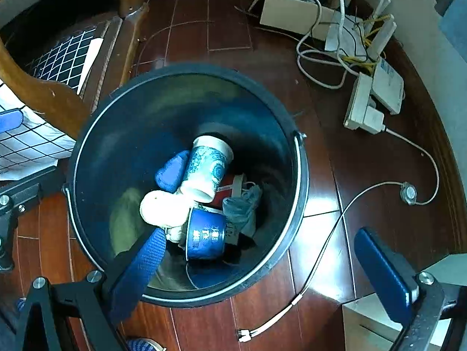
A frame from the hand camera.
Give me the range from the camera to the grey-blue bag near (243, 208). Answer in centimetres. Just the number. 33.9
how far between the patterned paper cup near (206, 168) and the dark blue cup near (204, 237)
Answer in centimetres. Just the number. 9.7
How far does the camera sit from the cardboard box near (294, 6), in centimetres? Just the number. 50.3
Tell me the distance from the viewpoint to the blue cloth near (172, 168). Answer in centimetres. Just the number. 33.7
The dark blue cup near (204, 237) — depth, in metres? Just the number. 0.289
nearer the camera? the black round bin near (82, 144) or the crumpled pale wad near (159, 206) black round bin
